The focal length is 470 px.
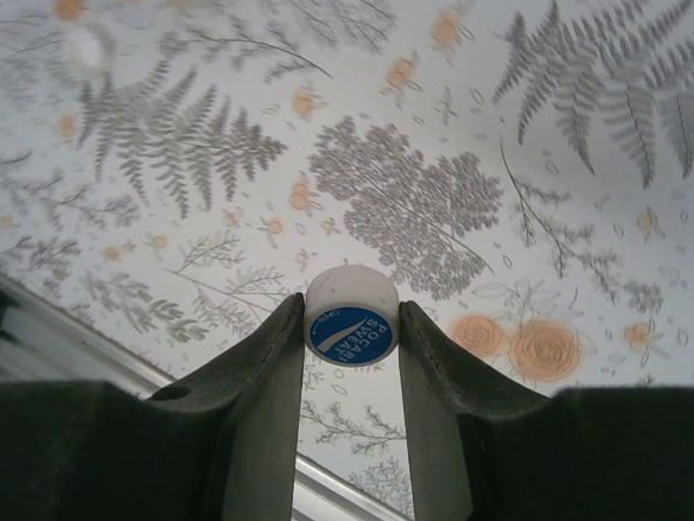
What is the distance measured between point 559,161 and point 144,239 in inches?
11.03

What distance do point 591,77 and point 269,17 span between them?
194 mm

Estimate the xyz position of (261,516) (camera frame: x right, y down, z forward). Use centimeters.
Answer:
(-1.5, 4.6, 8.4)

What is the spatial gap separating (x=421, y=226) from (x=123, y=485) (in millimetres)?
256

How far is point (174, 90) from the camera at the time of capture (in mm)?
311

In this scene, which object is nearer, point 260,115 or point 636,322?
point 636,322

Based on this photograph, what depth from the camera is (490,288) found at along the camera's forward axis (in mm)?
282

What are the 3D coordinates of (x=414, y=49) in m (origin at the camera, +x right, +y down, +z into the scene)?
(0.040, -0.124, 0.269)

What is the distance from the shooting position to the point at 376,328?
0.448 feet

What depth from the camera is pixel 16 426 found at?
3.3 cm

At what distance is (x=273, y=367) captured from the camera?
0.300ft

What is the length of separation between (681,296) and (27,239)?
449mm

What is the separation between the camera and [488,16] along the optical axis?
0.842ft

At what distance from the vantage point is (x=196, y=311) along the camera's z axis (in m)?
0.336

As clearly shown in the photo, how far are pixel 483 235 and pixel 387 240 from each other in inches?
2.30

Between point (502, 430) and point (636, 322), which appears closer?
point (502, 430)

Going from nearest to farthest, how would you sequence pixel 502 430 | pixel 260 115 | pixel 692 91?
pixel 502 430
pixel 692 91
pixel 260 115

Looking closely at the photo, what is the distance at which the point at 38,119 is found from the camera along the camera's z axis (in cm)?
34.2

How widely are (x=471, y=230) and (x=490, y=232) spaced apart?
11 millimetres

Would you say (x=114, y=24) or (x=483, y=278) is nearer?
(x=483, y=278)

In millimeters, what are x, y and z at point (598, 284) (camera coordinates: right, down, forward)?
(146, 14, 266)

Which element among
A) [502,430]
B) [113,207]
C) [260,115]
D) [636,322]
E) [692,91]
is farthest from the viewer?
[113,207]

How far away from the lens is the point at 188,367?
0.346 m
